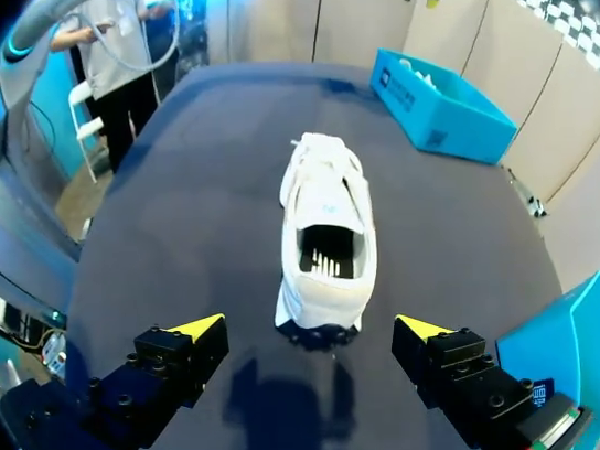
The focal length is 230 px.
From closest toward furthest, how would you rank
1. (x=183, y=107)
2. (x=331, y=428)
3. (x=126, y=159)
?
(x=331, y=428) < (x=126, y=159) < (x=183, y=107)

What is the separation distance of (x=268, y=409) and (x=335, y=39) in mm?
2034

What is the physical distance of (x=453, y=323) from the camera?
0.239 m

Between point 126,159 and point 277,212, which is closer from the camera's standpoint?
point 277,212

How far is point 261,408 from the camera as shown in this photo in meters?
0.182

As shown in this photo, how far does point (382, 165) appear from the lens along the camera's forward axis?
40.0cm

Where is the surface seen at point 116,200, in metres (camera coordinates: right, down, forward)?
(-0.336, -0.049, 0.325)

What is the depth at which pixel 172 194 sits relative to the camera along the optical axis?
0.335m

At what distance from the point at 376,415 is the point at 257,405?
0.423 ft

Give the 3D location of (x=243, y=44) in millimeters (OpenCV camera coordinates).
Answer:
(-488, -1500, 1459)

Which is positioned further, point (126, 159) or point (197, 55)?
point (197, 55)

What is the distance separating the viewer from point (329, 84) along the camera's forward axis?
61.3cm

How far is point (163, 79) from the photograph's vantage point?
4.909 ft

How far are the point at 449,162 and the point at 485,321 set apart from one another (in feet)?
1.164

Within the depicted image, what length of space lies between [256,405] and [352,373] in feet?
0.356

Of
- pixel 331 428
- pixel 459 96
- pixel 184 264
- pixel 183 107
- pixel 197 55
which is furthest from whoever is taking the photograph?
pixel 197 55

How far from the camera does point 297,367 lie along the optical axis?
0.693 feet

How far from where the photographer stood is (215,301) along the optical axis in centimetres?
24.7

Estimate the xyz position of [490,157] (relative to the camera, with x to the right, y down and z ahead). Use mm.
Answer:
(503, -190, 446)

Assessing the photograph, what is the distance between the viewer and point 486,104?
0.446 metres

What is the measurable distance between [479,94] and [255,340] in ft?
2.713

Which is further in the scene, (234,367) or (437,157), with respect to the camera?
(437,157)

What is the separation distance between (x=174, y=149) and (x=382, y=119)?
47.5cm
